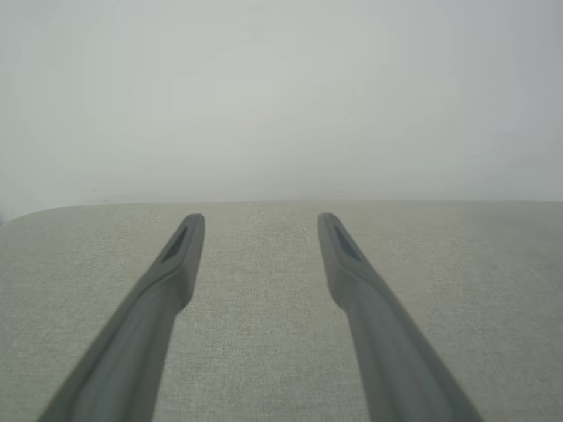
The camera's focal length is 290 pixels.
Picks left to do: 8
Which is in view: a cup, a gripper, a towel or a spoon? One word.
Gripper

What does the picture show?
Two grey gripper fingers reach out over an empty, plain grey surface with a pale, blank background behind it.

What's the z-distance of the spot at column 53, row 268 from the camera? Tell me briefly.
Estimated at 29.9 cm.

At what distance from the camera does the white wall at column 272, row 88 appear? Tell me briefly.
Maybe 55.1 cm.

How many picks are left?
There are 8 picks left to do.

Need the closer of the spot at column 233, row 329 and the spot at column 118, row 115 to the camera. Answer in a sentence.
It looks like the spot at column 233, row 329 is nearer.

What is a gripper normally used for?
It is used for grasping and holding objects.

